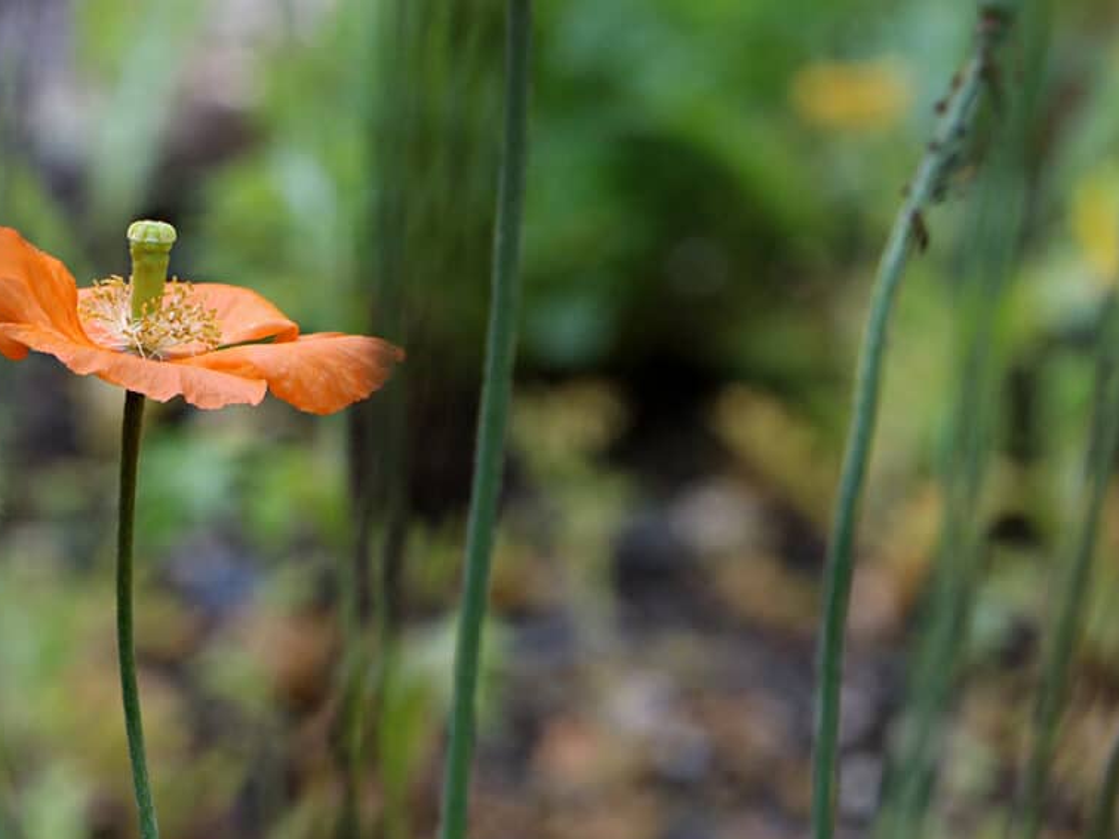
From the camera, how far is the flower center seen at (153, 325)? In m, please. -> 0.271 metres
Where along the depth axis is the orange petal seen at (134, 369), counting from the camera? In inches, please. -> 9.1 inches
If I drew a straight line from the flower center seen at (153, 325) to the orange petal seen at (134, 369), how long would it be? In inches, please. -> 1.6 inches
